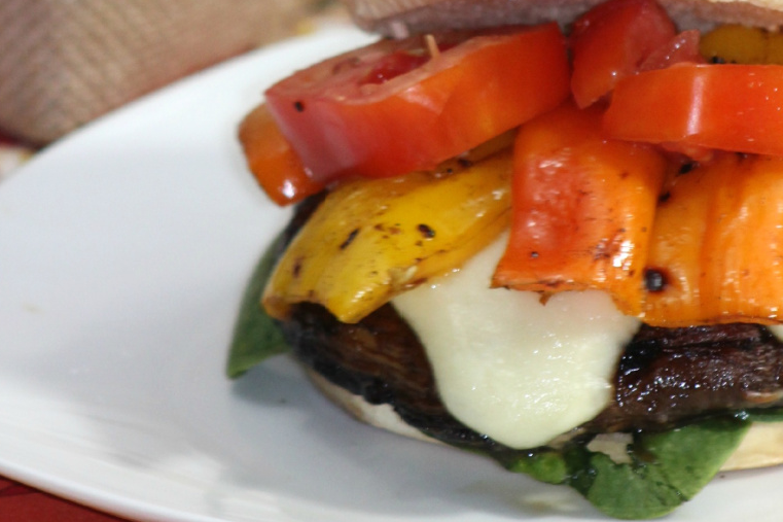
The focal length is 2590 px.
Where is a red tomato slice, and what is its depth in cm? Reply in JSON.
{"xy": [418, 99], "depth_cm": 42.8}
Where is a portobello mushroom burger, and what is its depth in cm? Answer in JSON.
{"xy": [629, 180], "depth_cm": 42.6}
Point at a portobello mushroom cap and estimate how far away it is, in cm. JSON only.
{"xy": [641, 371], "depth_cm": 42.4}
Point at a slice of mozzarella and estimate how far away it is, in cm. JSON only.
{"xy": [588, 337], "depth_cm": 42.4}
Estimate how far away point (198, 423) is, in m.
0.449
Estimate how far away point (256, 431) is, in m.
0.449
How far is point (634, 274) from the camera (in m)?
0.416
